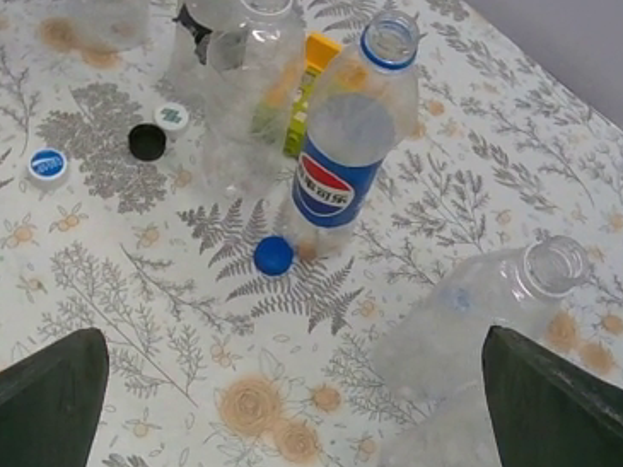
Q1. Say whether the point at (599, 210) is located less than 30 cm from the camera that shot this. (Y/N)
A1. N

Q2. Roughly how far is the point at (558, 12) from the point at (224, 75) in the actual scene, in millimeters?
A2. ~411 mm

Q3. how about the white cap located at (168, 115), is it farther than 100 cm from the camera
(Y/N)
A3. N

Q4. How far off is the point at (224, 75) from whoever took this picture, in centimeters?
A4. ~42.2 cm

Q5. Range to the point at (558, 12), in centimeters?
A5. ~67.5 cm

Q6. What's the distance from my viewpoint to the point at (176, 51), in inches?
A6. ~21.4 in

